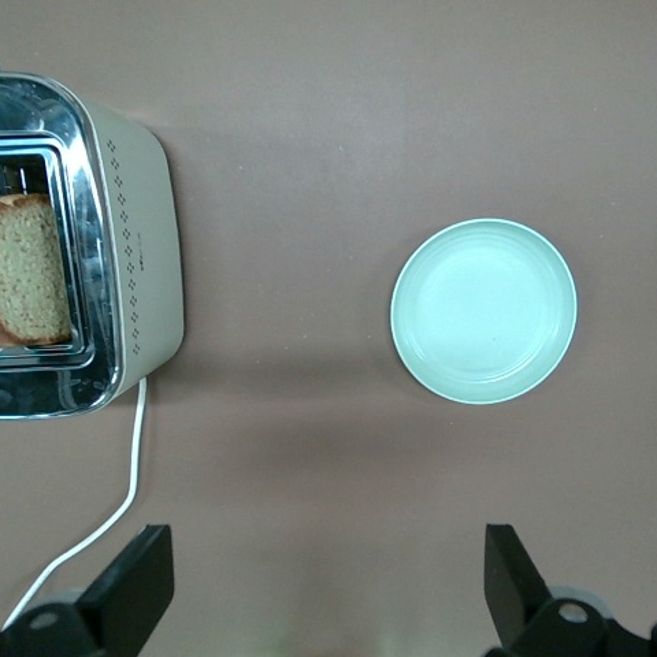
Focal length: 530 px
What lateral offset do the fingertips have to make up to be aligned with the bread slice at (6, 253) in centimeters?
23.3 left

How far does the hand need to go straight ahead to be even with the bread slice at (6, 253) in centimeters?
20.1

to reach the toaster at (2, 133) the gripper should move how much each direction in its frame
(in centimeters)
24.0 left, then 18.3 up, then 21.5 forward

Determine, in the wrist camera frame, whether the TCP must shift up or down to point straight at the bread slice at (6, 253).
up

